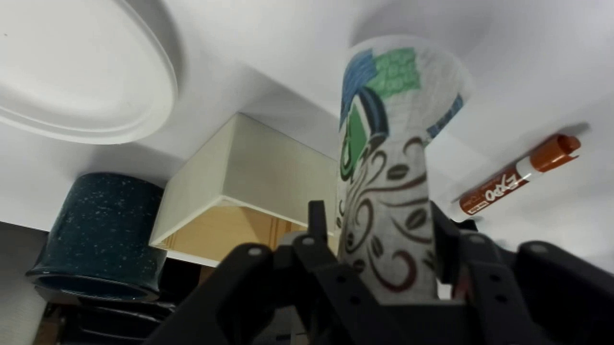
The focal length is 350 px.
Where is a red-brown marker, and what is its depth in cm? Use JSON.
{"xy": [518, 175], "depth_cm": 25.5}
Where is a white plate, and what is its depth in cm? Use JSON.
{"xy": [72, 72], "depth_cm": 21.5}
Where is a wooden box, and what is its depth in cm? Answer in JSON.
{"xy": [282, 167], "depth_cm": 24.3}
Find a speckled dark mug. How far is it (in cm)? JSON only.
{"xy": [105, 229], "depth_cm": 29.3}
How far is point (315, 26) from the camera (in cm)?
17.8
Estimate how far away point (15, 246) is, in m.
1.058
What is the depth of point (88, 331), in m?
1.296
